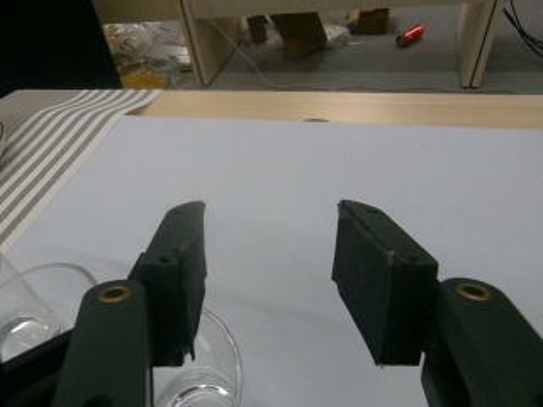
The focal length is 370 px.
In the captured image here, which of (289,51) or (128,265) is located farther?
(289,51)

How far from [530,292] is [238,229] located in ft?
0.662

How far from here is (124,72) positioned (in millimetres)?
2050

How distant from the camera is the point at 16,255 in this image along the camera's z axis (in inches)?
12.30

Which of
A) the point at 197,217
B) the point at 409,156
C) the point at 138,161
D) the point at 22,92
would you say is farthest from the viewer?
the point at 22,92

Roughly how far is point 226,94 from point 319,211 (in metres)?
0.272

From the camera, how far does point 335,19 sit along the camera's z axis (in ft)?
6.913

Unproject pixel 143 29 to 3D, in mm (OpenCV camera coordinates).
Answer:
(-849, -1151, 2365)

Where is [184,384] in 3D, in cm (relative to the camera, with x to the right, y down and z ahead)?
(-5.2, 10.8, 21.5)

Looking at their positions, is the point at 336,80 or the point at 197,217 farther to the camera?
the point at 336,80

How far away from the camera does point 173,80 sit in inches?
74.78

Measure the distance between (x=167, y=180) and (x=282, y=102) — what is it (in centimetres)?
19.4

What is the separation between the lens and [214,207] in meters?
0.327

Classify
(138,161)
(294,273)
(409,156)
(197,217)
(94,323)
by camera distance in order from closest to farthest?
1. (94,323)
2. (197,217)
3. (294,273)
4. (409,156)
5. (138,161)

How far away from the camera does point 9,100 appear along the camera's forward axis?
57.0 centimetres

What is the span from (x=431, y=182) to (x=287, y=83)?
1.612 meters

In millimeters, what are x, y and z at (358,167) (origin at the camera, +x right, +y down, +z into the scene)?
(78, -33, 342)

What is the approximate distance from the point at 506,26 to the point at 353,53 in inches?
28.70

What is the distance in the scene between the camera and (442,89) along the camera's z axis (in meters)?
1.633

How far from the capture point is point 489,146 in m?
0.340

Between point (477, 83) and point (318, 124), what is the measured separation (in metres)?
1.505

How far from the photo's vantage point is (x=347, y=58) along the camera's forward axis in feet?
6.333

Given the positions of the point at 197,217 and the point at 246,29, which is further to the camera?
the point at 246,29
